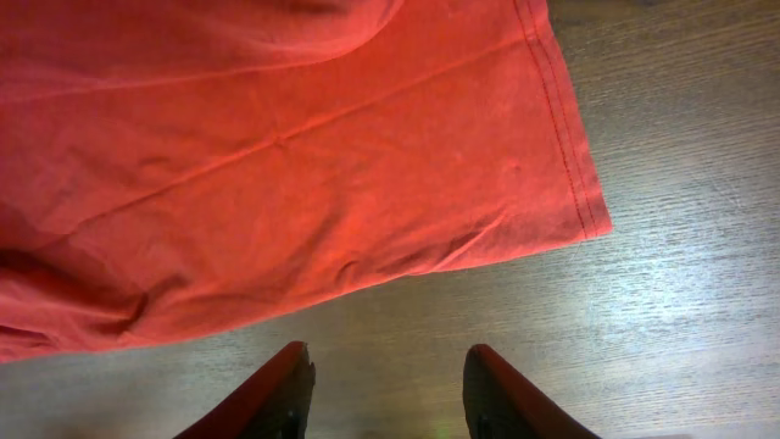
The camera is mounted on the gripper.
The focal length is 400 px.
(1) How far is the cloth seen at (250, 171) from the end effector fingertips? Answer in m.
Solution: 0.197 m
